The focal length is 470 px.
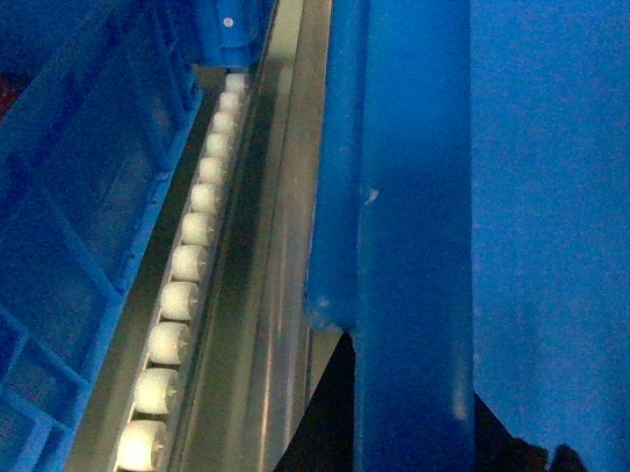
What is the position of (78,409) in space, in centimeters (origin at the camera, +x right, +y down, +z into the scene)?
(-14.7, 10.8, 29.4)

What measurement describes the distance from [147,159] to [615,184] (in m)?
0.35

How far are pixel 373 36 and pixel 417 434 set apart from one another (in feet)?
0.19

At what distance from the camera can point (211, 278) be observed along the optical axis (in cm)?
35.5

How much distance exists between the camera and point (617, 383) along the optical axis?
20.2cm

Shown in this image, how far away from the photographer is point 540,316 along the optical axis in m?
0.21

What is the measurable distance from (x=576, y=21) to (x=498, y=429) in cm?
28.0

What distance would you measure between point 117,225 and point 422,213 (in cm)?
33.9

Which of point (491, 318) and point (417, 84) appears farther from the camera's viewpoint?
point (491, 318)

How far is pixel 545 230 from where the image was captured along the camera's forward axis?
21.6 cm

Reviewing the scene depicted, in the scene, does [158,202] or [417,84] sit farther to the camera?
[158,202]

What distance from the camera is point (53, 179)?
26.2cm

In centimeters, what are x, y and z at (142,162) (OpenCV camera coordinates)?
(-14.4, -6.1, 39.9)

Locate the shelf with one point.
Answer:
[251, 300]

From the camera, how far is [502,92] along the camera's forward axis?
24.7 centimetres

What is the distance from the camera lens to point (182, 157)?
0.47m

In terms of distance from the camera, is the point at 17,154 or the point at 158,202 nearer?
the point at 17,154

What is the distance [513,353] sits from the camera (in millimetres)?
213
